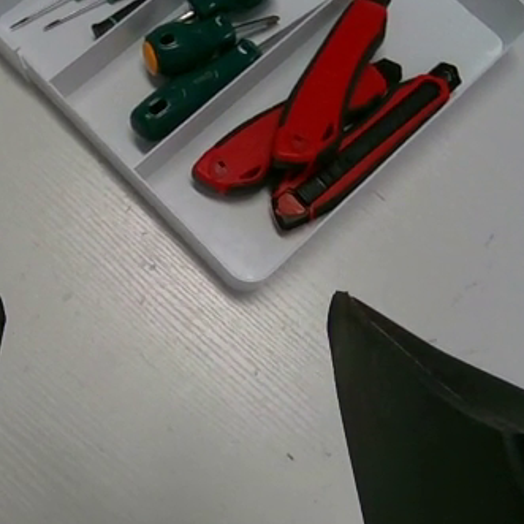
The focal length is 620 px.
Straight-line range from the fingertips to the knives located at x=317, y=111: 10.0 in.
